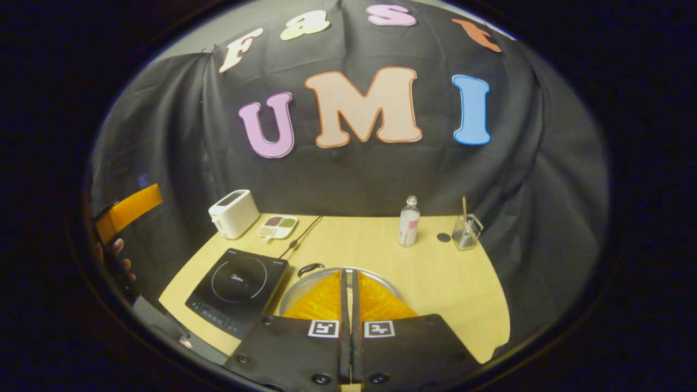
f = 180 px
The vector from the pot seen at (305,280) to the cooktop seen at (237,286) has a length of 199 mm.
Comparing the point at (233,88) with the pot seen at (305,280), the nearer to the camera is the pot seen at (305,280).
From the lens, the point at (403,155) is about 555 mm away.
The cooktop seen at (237,286) sits 341 mm from the camera.
Measured in 3D, the distance from the point at (452,158) to the point at (285,109) is 631 mm.
Out of the point at (390,197) and the point at (452,158), the one further from the camera is the point at (390,197).
